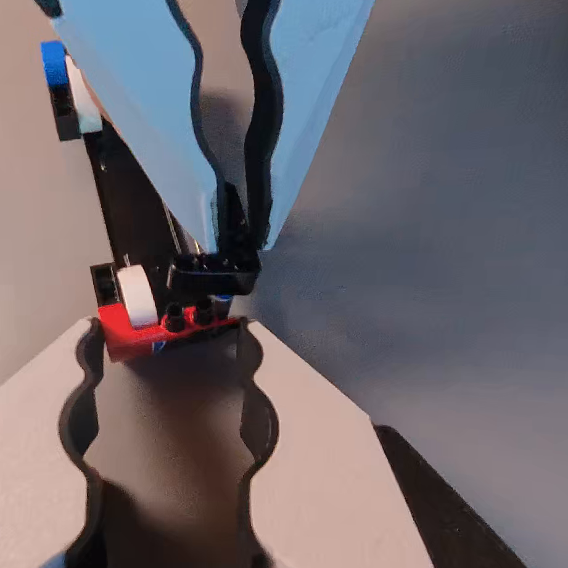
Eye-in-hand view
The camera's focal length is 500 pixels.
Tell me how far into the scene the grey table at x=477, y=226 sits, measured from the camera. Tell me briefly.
19.0 cm, roughly.

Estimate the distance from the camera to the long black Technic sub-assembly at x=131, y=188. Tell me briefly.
Maybe 16.3 cm.

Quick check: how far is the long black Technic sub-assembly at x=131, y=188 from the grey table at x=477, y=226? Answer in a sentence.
They're about 11.6 cm apart.

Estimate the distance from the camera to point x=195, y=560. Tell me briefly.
Maybe 12.6 cm.

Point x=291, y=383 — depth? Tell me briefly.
10.6 cm from the camera.

